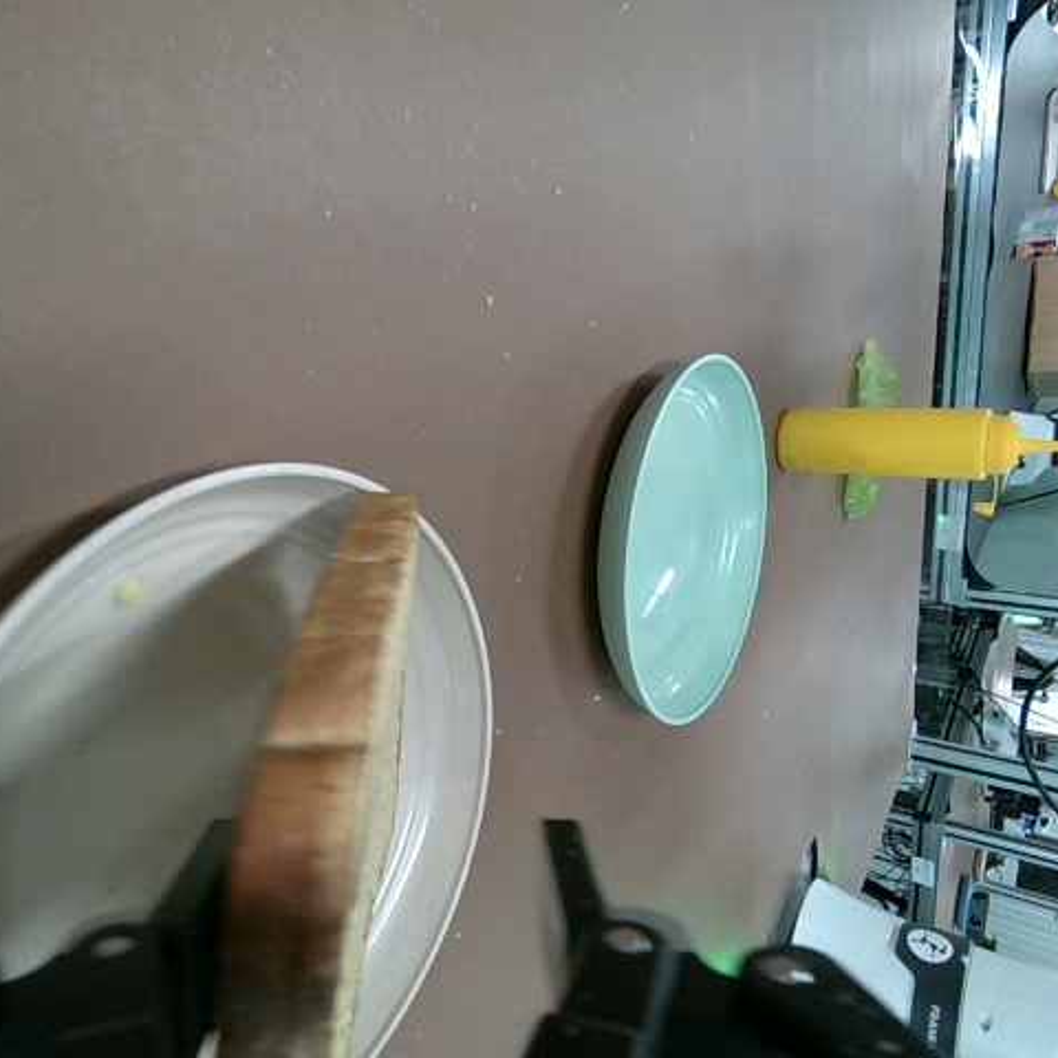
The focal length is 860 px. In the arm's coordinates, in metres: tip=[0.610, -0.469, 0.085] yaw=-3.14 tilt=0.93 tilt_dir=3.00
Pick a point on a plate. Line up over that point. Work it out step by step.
Plate: pixel (71, 706)
Going straight down, the gripper lands at: (122, 741)
Gap right in the image ~ -0.013 m
Gap up in the image ~ 0.014 m
Image right, in the arm's axes = (cos(yaw), sin(yaw)) = (cos(-3.14), sin(-3.14)) = (-1.000, -0.002)
Image up, in the arm's axes = (-sin(yaw), cos(yaw)) = (0.002, -1.000)
Move = gap right * image right + gap up * image up = -0.013 * (-1.000, -0.002) + 0.014 * (0.002, -1.000) = (0.013, -0.014) m
Goal = tip + move = (0.610, -0.469) + (0.013, -0.014) = (0.623, -0.483) m
Distance to move = sqrt(0.013**2 + (-0.014)**2) = 0.019 m
Already lined up (within 0.02 m)? 0.019 < 0.02, so yes
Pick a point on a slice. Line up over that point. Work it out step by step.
Slice: pixel (336, 752)
Going straight down, the gripper lands at: (122, 741)
Gap right in the image ~ -0.023 m, after correcting for the viewing angle (in raw pixels, the point is right of the landing spot)
Gap up in the image ~ 0.034 m
Image right, in the arm's axes = (cos(yaw), sin(yaw)) = (cos(-3.14), sin(-3.14)) = (-1.000, -0.002)
Image up, in the arm's axes = (-sin(yaw), cos(yaw)) = (0.002, -1.000)
Move = gap right * image right + gap up * image up = -0.023 * (-1.000, -0.002) + 0.034 * (0.002, -1.000) = (0.023, -0.034) m
Goal = tip + move = (0.610, -0.469) + (0.023, -0.034) = (0.633, -0.503) m
Distance to move = sqrt(0.023**2 + (-0.034)**2) = 0.041 m
Already lined up (within 0.02 m)? 0.041 >= 0.02, so no
